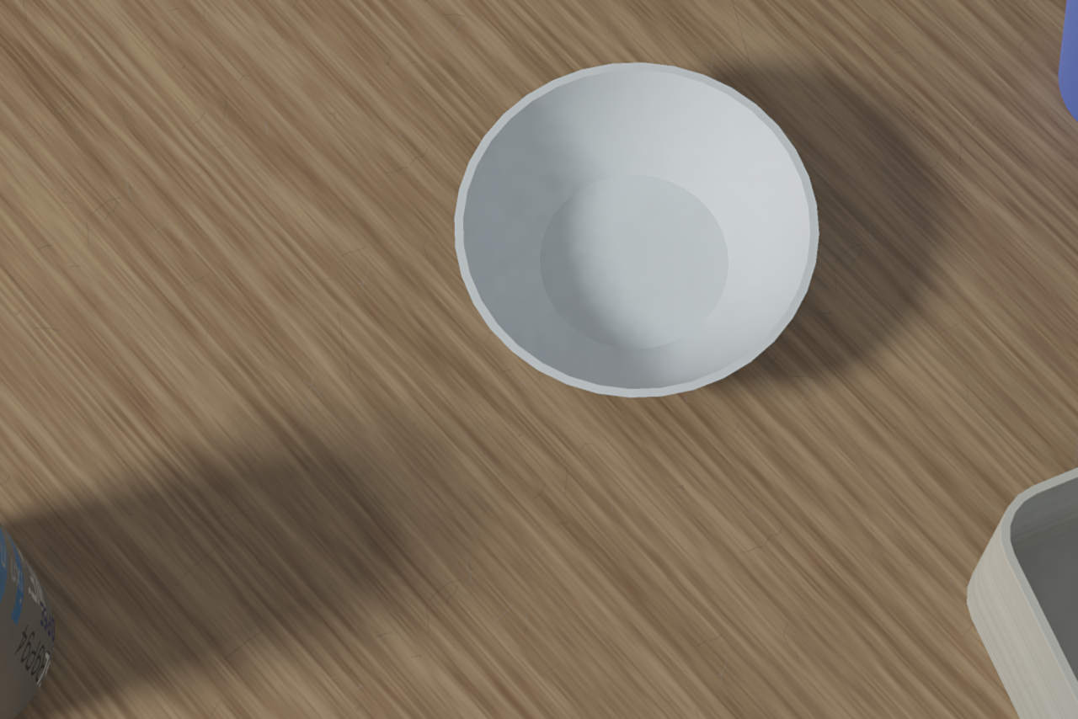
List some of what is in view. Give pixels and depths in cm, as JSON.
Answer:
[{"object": "bowl", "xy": [636, 230], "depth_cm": 95.3}]

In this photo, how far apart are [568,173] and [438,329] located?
74 millimetres

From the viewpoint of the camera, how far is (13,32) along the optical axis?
987mm

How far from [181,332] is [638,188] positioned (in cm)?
17.3

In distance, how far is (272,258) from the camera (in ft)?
3.132

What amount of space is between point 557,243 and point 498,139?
0.045 meters

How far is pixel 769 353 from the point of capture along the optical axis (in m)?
0.940

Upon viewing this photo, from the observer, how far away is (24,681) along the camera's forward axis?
0.876 meters

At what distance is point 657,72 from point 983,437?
173 mm

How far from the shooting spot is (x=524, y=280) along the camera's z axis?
94.1 cm

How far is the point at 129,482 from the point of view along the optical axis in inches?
36.42

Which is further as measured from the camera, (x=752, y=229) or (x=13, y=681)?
(x=752, y=229)

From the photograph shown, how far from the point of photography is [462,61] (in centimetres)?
98.2

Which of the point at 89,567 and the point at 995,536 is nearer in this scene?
the point at 995,536

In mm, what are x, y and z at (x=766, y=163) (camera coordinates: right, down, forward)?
(81, -70, 939)

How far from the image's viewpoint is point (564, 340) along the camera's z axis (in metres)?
0.933

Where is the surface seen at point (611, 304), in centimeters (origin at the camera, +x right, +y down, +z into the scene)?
(2.6, -2.0, 94.3)

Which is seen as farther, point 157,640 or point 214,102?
point 214,102
